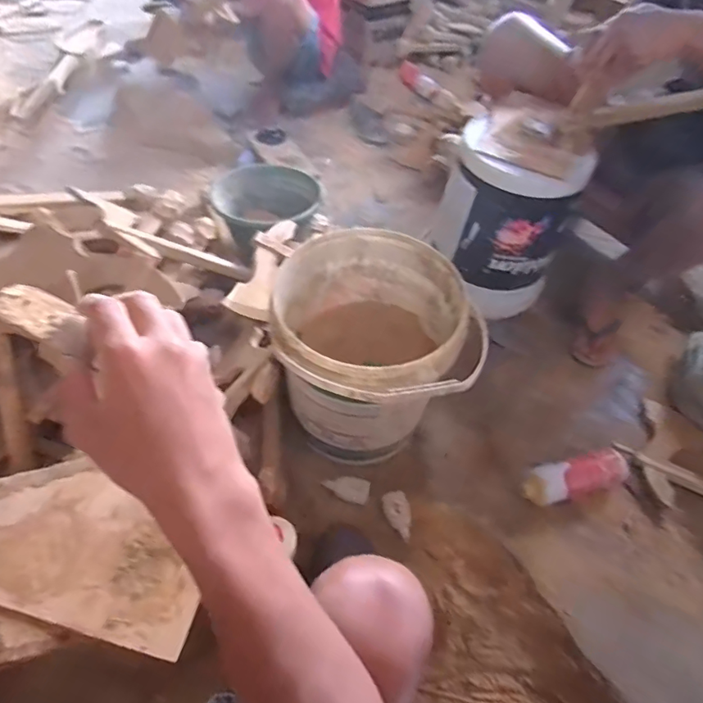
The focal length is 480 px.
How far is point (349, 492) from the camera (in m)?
0.863
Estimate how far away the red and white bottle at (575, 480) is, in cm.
89.3
